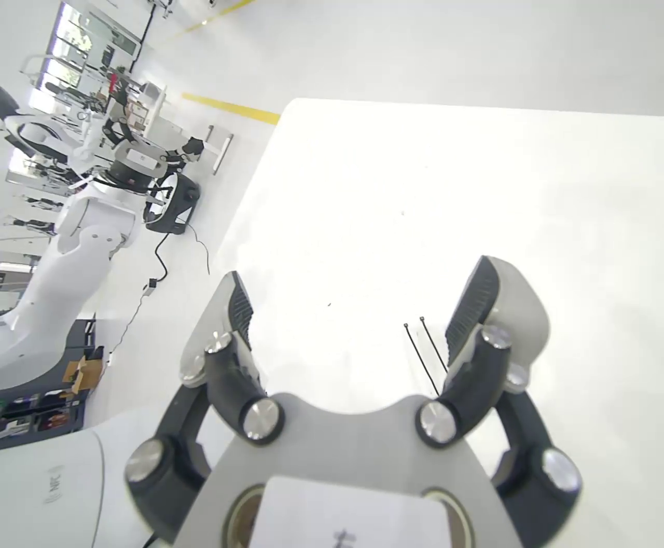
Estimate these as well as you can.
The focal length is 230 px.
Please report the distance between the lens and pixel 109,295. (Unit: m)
It's roughly 3.704 metres from the lens.
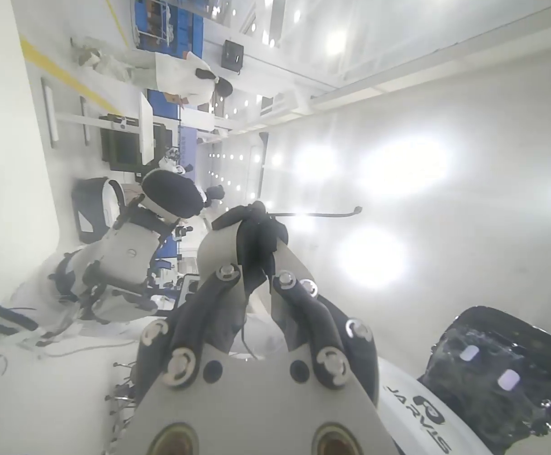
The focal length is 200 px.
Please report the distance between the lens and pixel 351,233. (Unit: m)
It's roughly 4.322 metres from the lens.
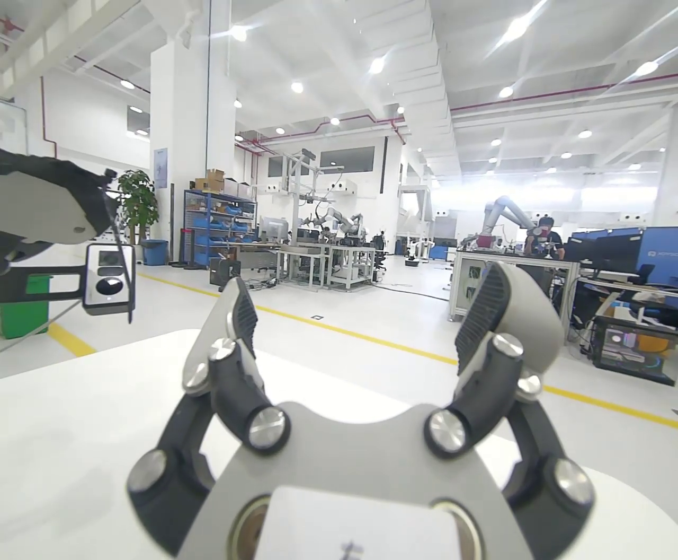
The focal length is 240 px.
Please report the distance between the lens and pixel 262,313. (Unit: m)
It's roughly 2.743 metres from the lens.
